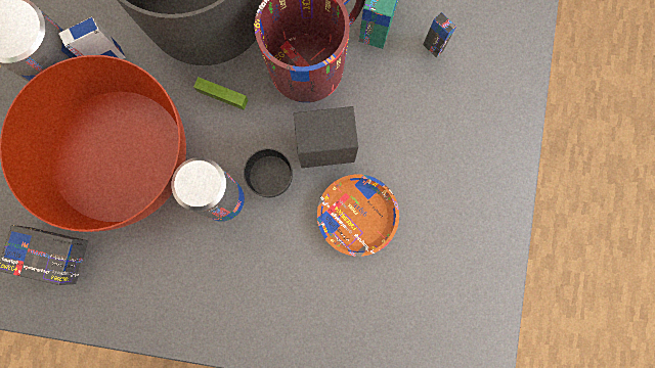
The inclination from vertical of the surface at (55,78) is 6 degrees.
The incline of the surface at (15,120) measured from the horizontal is 86 degrees.
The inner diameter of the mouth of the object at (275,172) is 0.053 m.
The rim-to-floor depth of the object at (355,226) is 0.013 m.
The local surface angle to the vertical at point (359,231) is 90 degrees.
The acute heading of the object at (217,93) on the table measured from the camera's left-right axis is 22 degrees.
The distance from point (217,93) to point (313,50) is 0.130 m.
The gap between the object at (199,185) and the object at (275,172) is 0.009 m.
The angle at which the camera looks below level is 82 degrees.
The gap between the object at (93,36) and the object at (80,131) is 0.015 m.
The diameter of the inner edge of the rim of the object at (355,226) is 0.087 m.
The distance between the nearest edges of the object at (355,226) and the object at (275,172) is 0.039 m.
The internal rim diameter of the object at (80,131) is 0.188 m.
